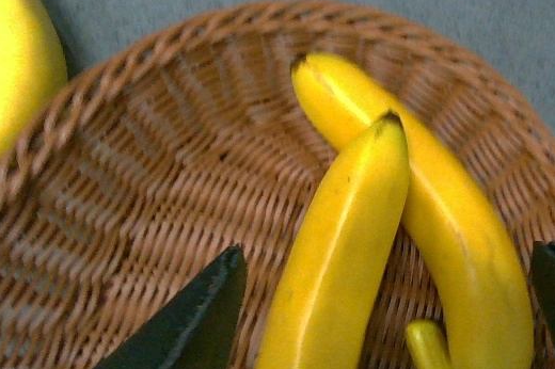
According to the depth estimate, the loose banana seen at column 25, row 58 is 20cm from the camera.
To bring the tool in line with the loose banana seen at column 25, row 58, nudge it left.
